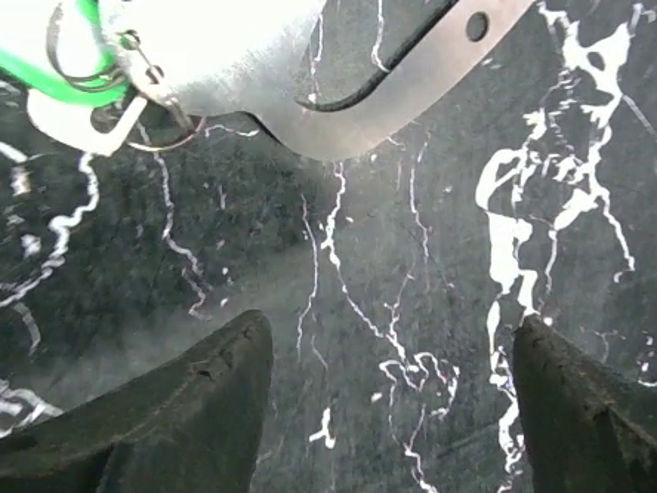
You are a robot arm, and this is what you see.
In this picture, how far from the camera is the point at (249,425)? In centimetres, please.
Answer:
It's 12.5cm away.
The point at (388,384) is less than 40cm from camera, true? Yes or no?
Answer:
Yes
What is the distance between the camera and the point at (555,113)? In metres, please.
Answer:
Roughly 0.197m.
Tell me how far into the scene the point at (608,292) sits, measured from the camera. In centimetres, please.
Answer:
24.0cm.
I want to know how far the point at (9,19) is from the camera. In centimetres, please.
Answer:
That's 13.1cm.
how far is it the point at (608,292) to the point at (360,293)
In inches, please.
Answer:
Roughly 4.3in in a straight line.
